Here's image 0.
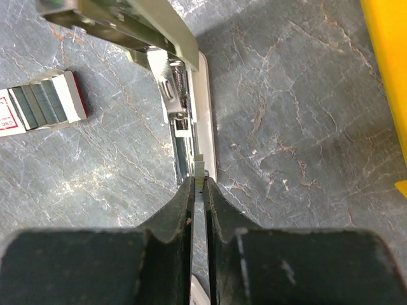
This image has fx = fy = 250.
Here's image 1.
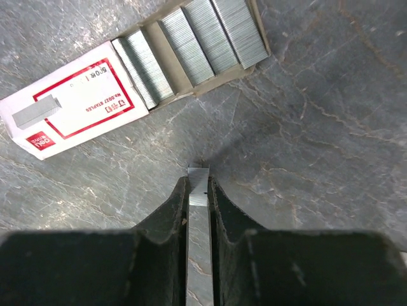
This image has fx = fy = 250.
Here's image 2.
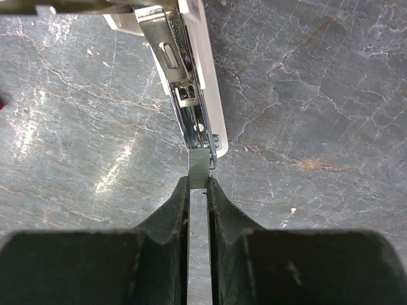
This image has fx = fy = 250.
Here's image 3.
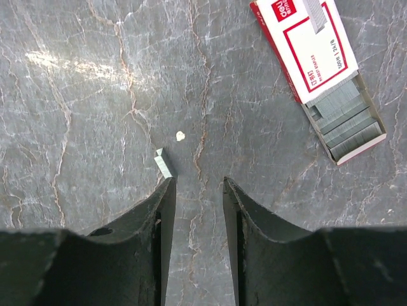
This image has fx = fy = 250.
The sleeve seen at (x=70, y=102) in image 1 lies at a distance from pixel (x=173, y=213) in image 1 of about 78mm.
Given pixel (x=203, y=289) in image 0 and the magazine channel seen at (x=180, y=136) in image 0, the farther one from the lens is pixel (x=203, y=289) in image 0.
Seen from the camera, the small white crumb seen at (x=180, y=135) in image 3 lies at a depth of 176mm.
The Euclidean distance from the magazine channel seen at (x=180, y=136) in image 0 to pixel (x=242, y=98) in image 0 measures 49mm.
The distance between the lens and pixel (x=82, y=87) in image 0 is 198mm.
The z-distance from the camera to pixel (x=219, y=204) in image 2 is 100mm.
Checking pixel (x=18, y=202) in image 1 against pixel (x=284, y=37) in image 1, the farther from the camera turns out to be pixel (x=18, y=202) in image 1.
